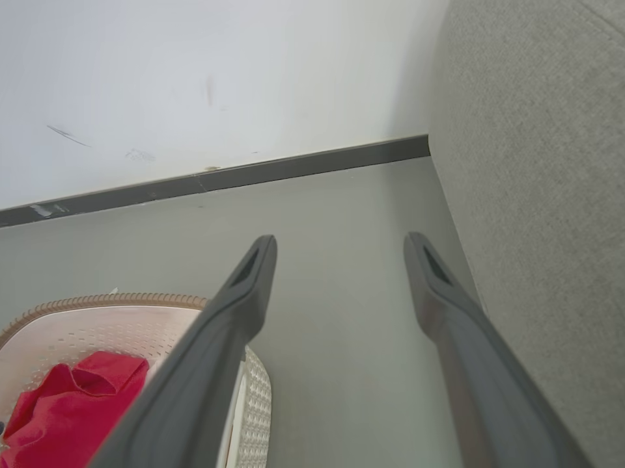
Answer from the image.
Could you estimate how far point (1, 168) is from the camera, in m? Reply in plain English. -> From where the picture was taken, point (1, 168) is about 0.551m away.
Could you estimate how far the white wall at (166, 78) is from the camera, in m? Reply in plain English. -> From where the picture was taken, the white wall at (166, 78) is about 0.419m away.
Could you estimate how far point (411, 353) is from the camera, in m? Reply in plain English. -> From where the picture was taken, point (411, 353) is about 0.372m away.
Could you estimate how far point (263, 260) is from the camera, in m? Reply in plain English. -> From where the picture was taken, point (263, 260) is about 0.095m away.
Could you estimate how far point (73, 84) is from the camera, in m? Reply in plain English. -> From where the picture was taken, point (73, 84) is about 0.425m away.
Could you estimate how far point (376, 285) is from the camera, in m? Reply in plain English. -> From where the picture was taken, point (376, 285) is about 0.428m away.
